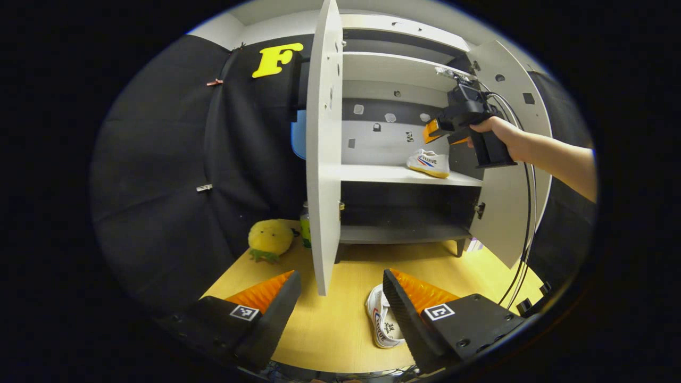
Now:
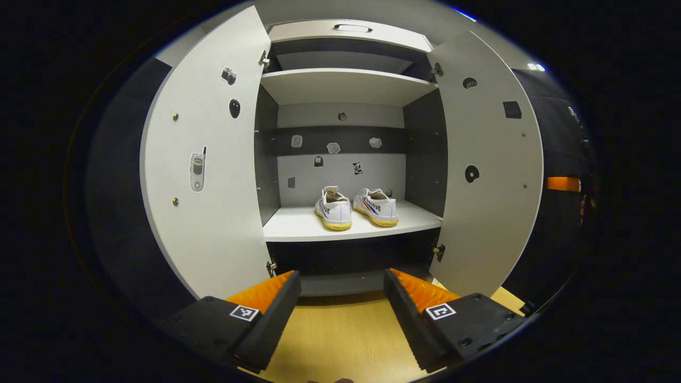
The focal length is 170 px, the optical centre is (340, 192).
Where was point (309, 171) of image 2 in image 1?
[368, 135]
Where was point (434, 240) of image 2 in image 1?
[475, 199]
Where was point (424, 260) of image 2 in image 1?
[464, 222]
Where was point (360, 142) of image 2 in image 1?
[412, 115]
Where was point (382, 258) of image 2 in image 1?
[427, 217]
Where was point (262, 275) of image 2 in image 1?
[335, 212]
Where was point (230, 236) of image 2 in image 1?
[331, 161]
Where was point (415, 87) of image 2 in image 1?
[458, 77]
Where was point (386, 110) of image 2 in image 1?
[434, 93]
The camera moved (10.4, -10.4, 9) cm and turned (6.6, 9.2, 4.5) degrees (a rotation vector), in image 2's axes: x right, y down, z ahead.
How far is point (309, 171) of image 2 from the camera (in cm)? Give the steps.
Match in image 1: (368, 135)
Lens distortion: too large to triangulate
Depth by eye ≈ 60.8 cm
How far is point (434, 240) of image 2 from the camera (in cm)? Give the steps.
Match in image 1: (475, 199)
Lens distortion: too large to triangulate
Depth by eye ≈ 41.2 cm
